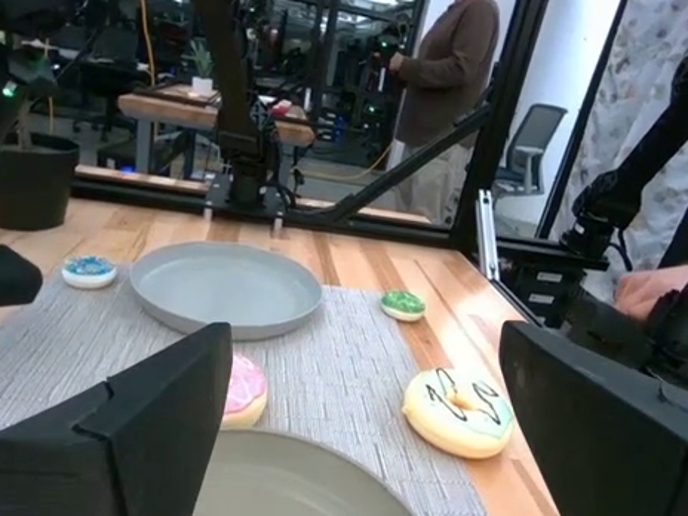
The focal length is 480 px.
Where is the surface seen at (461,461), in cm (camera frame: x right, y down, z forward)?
(8.3, 14.5, 34.1)

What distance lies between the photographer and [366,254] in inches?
28.01

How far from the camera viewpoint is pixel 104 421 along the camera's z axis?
0.200 feet

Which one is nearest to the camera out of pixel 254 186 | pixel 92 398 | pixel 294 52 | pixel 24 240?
pixel 92 398

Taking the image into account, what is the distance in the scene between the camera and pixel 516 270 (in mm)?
860

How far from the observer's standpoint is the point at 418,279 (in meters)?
0.661

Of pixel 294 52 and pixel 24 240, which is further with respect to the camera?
pixel 294 52

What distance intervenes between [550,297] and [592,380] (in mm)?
880

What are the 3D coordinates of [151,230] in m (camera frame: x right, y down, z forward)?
(-0.258, -0.037, 0.636)

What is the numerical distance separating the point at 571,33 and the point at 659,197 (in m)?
1.712

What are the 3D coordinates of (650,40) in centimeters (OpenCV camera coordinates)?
(143.0, -101.6, 229.4)

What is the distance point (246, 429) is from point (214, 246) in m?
0.315

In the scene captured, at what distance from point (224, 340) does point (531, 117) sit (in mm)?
3834

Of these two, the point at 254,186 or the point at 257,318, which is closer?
the point at 257,318

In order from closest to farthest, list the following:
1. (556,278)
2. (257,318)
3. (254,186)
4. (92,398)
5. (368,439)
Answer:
(92,398), (368,439), (257,318), (254,186), (556,278)

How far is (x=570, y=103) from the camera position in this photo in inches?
131.25

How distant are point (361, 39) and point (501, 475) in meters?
3.609

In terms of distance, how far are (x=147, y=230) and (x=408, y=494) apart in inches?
19.08

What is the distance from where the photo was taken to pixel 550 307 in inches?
35.20

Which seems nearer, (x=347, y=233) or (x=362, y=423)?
(x=362, y=423)

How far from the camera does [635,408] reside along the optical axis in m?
0.067

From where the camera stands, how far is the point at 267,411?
1.149 ft

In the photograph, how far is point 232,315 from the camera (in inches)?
18.21
